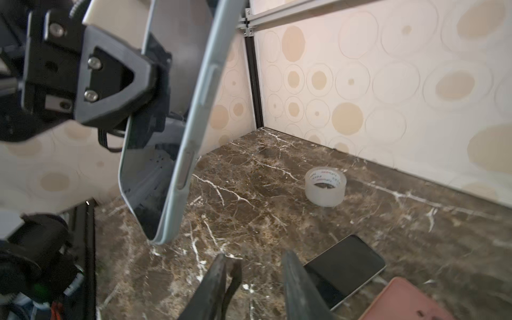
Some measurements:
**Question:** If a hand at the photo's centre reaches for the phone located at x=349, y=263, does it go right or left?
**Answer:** Right

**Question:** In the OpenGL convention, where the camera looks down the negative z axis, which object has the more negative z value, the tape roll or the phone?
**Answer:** The tape roll

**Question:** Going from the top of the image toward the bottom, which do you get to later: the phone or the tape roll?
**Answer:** The phone

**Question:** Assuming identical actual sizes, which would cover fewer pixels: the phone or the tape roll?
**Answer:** The tape roll

